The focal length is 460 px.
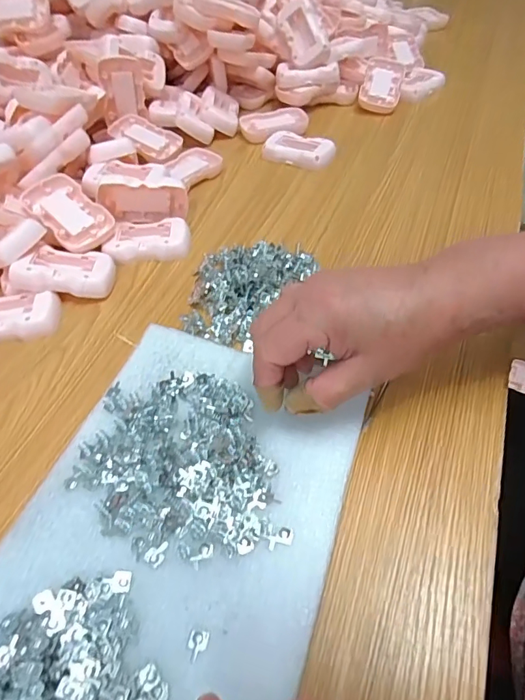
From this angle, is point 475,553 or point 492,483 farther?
point 492,483

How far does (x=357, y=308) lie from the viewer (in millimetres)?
256

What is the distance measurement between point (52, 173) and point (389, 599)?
1.574ft

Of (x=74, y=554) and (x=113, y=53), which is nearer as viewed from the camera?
(x=74, y=554)

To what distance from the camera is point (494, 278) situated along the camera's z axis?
256 mm

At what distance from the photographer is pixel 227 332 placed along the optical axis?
0.383 meters

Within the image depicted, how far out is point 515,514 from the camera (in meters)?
0.432

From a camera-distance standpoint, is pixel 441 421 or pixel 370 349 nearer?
pixel 370 349

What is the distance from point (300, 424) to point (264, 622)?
121mm

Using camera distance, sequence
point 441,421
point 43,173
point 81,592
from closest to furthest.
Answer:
1. point 81,592
2. point 441,421
3. point 43,173

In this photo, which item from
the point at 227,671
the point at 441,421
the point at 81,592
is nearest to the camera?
the point at 227,671

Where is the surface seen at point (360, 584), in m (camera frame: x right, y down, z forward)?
(0.055, 0.132, 0.258)

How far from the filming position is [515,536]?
0.425 metres

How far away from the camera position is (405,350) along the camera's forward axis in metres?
0.260

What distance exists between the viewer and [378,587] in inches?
10.11

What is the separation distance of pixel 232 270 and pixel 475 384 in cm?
22.4

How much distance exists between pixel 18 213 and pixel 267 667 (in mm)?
437

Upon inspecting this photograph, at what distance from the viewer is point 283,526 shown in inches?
10.68

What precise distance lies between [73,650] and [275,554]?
4.44 inches

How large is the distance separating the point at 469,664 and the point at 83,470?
248mm

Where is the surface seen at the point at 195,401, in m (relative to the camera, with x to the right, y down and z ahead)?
(-0.047, 0.037, 0.326)

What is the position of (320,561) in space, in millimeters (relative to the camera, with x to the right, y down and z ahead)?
(33, 119, 259)

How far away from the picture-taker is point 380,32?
716 millimetres
